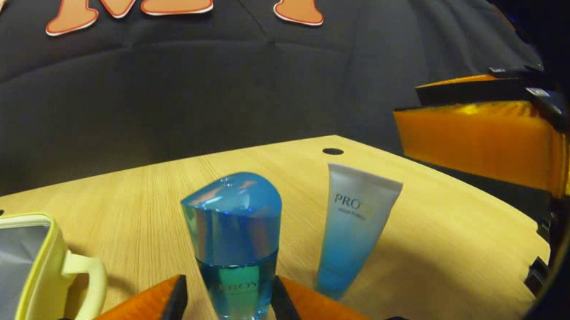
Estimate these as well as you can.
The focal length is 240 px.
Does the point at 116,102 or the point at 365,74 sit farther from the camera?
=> The point at 365,74
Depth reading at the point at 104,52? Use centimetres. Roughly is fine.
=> 31 centimeters
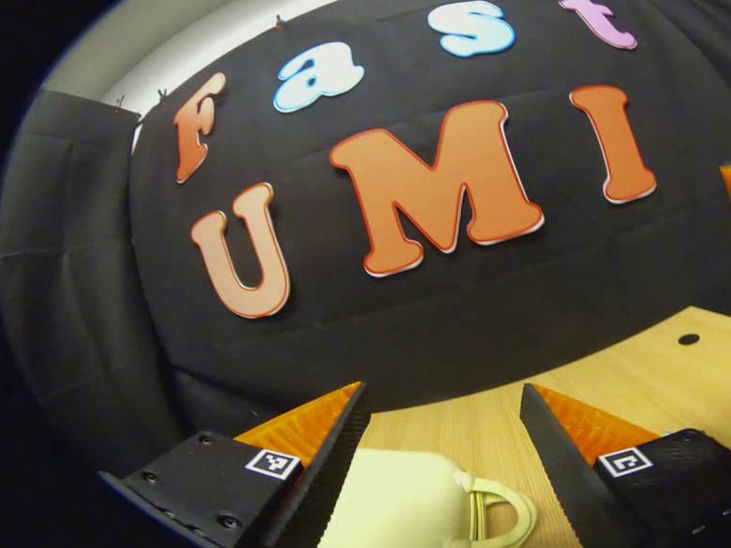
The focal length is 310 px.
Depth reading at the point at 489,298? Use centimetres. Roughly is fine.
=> 55 centimeters
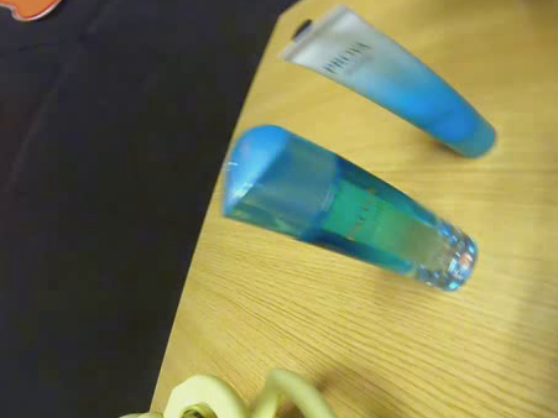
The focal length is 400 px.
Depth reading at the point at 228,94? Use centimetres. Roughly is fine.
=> 61 centimeters
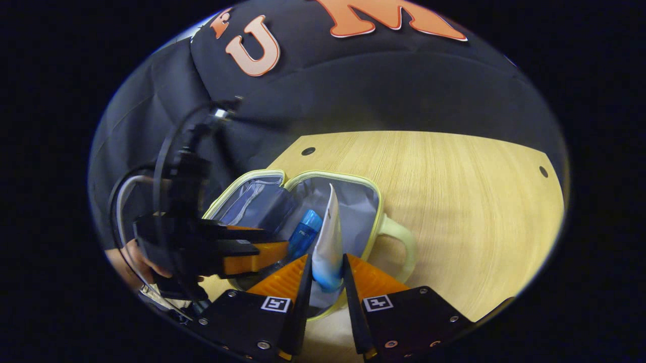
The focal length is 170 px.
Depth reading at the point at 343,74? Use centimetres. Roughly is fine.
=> 36 centimeters
